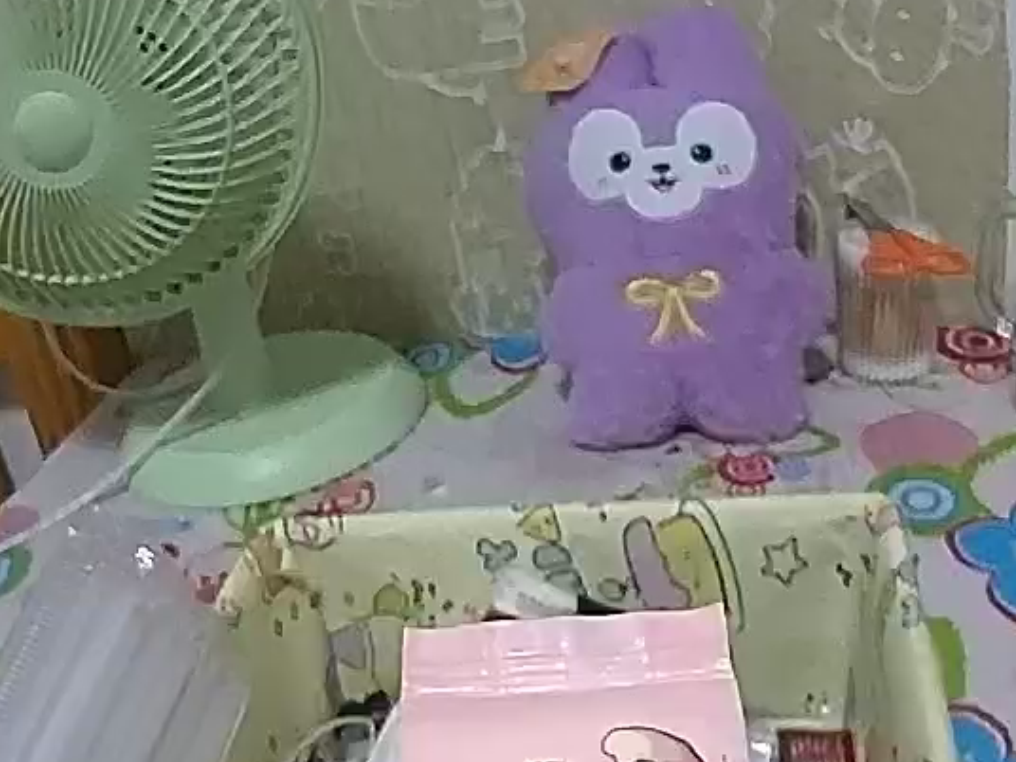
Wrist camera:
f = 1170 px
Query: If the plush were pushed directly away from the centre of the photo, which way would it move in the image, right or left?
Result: right
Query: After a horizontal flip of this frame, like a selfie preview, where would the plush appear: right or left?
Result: left
